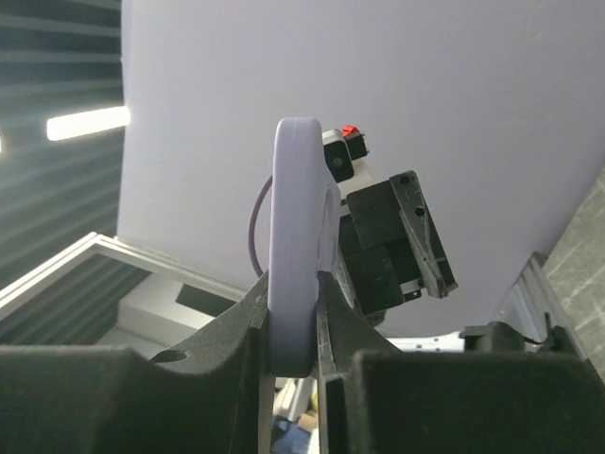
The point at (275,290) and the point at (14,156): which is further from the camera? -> The point at (14,156)
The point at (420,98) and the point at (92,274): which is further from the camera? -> The point at (92,274)
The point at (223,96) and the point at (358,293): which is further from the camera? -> The point at (223,96)
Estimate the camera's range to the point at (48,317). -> About 2.866 m
